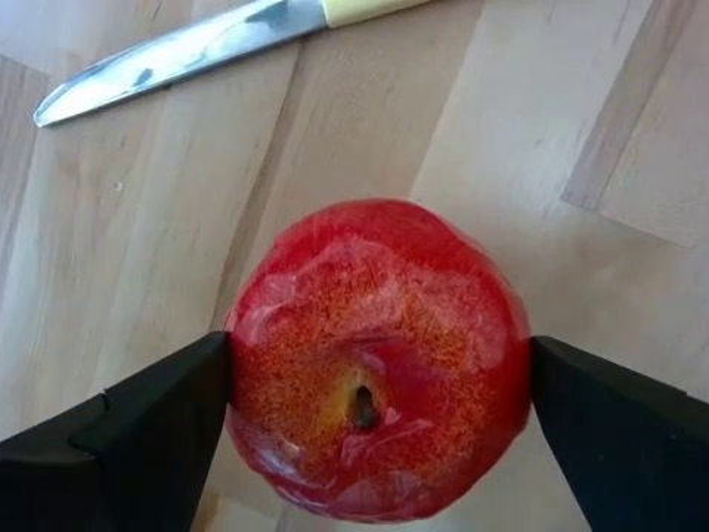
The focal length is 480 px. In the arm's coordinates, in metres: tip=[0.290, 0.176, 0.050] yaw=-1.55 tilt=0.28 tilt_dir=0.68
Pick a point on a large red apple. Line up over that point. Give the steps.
Large red apple: at (380, 411)
Going straight down, the gripper lands at: (380, 353)
Error right in the image ~ 0.001 m
Error up in the image ~ -0.005 m
Image right, in the arm's axes = (cos(yaw), sin(yaw)) = (cos(-1.55), sin(-1.55)) = (0.021, -1.000)
Image up, in the arm's axes = (-sin(yaw), cos(yaw)) = (1.000, 0.021)
Move = error right * image right + error up * image up = 0.001 * (0.021, -1.000) + (-0.005) * (1.000, 0.021) = (-0.005, -0.001) m
Target = tip + move = (0.290, 0.176) + (-0.005, -0.001) = (0.285, 0.175) m
Length of the move = sqrt((-0.005)**2 + (-0.001)**2) = 0.005 m
Lined up already (within 0.02 m)? 0.005 < 0.02, so yes
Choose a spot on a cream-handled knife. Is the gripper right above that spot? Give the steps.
Cream-handled knife: at (265, 22)
Going straight down, the gripper lands at: (380, 353)
Error right in the image ~ -0.036 m
Error up in the image ~ 0.085 m
Image right, in the arm's axes = (cos(yaw), sin(yaw)) = (cos(-1.55), sin(-1.55)) = (0.021, -1.000)
Image up, in the arm's axes = (-sin(yaw), cos(yaw)) = (1.000, 0.021)
Move = error right * image right + error up * image up = -0.036 * (0.021, -1.000) + 0.085 * (1.000, 0.021) = (0.084, 0.038) m
Target = tip + move = (0.290, 0.176) + (0.084, 0.038) = (0.374, 0.214) m
Length of the move = sqrt(0.084**2 + 0.038**2) = 0.092 m
Lined up (within 0.02 m)? 0.092 >= 0.02, so no
